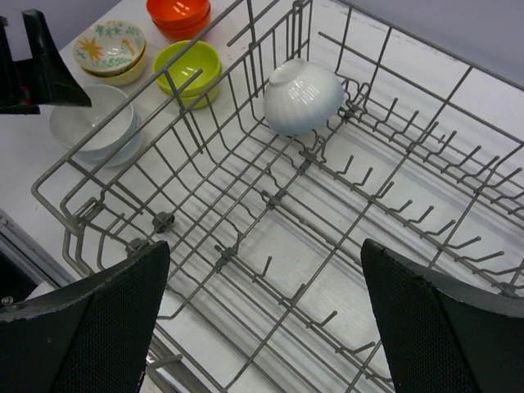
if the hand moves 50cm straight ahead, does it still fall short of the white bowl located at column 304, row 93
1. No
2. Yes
1
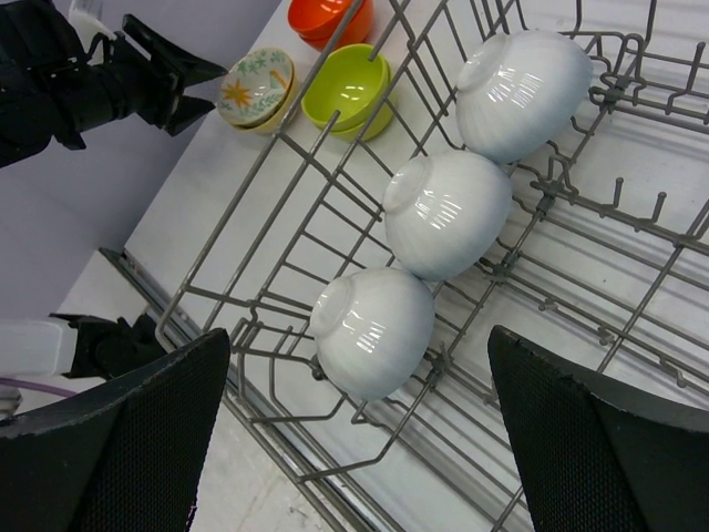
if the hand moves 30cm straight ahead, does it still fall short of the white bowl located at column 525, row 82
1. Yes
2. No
2
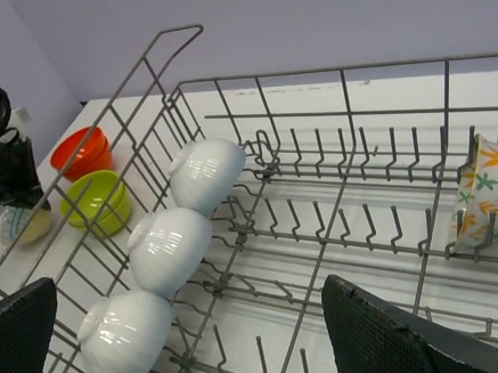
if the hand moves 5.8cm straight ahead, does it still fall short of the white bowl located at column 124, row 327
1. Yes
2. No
1
